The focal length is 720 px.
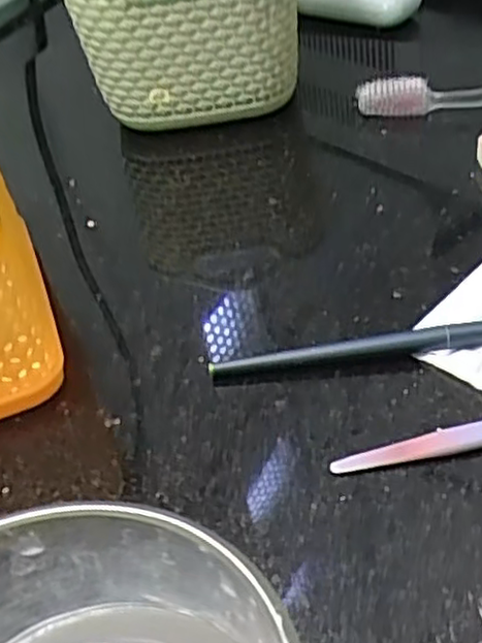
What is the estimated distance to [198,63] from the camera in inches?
15.04

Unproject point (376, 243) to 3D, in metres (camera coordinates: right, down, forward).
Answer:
(0.058, -0.032, 0.309)

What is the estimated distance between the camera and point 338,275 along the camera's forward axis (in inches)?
11.71

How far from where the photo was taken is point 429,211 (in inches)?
12.65

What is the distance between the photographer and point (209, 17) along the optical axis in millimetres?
368

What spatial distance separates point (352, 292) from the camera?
28.5 cm

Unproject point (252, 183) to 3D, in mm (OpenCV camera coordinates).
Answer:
(8, -74, 421)

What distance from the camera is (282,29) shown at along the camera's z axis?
0.38 meters

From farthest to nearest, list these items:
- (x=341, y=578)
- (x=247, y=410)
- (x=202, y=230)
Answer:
(x=202, y=230), (x=247, y=410), (x=341, y=578)

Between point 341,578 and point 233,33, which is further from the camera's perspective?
point 233,33

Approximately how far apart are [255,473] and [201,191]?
0.23 m

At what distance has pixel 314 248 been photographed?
1.030 ft

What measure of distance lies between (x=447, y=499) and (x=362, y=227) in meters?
0.15

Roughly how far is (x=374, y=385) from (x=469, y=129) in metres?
0.19

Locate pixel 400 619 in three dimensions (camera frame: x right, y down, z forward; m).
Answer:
(0.042, 0.079, 0.178)

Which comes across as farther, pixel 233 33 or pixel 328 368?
pixel 233 33

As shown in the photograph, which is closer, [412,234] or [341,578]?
[341,578]

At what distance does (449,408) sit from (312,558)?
0.07 metres

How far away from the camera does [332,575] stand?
7.53 inches

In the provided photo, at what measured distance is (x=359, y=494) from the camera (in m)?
0.21

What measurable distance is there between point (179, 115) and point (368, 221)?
0.418 feet

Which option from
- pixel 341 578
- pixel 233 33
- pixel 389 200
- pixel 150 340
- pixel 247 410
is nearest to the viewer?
pixel 341 578

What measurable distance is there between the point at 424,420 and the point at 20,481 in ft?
0.44
